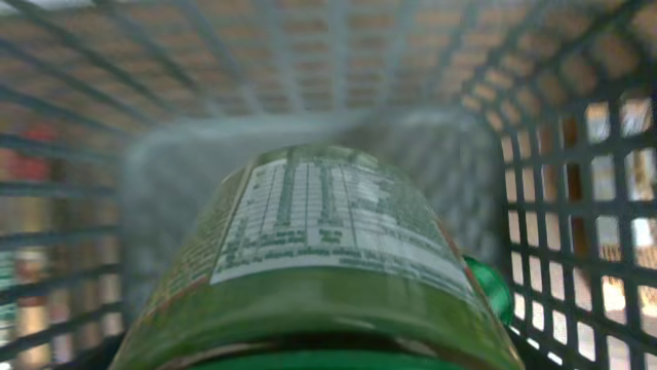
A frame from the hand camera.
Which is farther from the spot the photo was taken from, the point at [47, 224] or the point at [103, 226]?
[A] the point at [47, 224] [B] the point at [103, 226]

B

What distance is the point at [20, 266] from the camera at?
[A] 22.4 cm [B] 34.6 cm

A

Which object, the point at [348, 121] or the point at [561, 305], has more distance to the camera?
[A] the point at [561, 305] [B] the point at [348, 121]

B

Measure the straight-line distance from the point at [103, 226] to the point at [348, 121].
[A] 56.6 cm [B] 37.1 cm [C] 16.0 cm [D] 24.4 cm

D

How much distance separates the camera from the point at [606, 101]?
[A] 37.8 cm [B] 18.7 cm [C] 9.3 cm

B

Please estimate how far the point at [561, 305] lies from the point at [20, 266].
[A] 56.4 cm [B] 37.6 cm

B

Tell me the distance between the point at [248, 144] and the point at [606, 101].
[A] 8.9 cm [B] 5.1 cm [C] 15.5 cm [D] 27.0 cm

D

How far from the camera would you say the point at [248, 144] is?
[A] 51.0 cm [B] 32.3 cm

B

